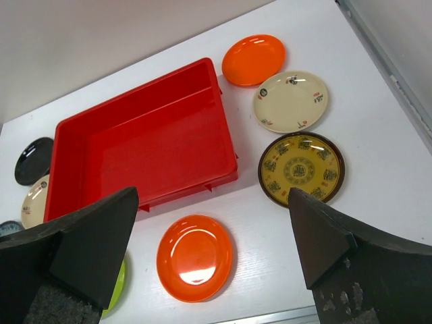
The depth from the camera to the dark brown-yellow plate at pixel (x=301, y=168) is 49.1 cm.
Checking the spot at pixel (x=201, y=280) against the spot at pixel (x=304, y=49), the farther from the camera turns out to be the spot at pixel (x=304, y=49).
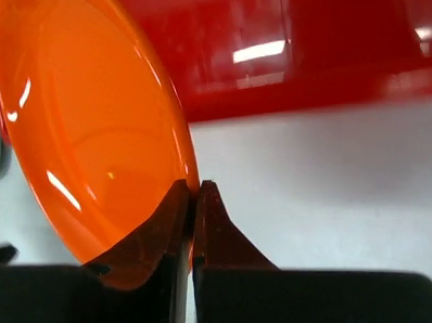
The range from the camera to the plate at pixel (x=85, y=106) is 18.6 cm.
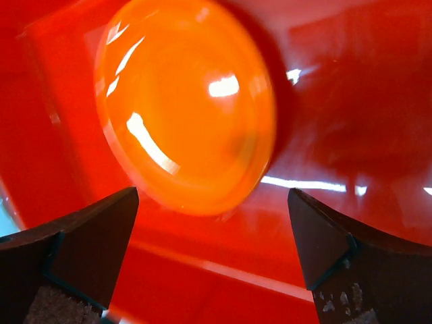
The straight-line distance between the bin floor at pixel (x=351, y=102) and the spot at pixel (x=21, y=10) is 28.1 cm.
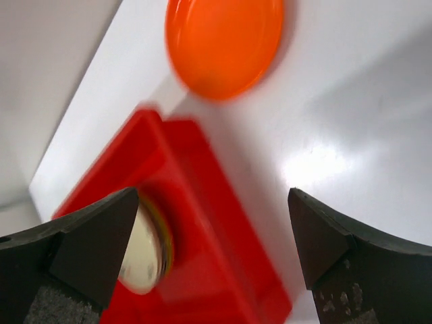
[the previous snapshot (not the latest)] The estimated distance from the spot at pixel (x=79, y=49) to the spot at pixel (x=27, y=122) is 10.6 cm.
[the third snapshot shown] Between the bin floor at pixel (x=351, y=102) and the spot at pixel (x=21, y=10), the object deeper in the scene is the spot at pixel (x=21, y=10).
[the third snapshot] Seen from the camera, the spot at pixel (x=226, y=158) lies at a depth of 18.8 cm.
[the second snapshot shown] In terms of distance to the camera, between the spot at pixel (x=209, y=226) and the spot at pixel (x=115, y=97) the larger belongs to the spot at pixel (x=115, y=97).
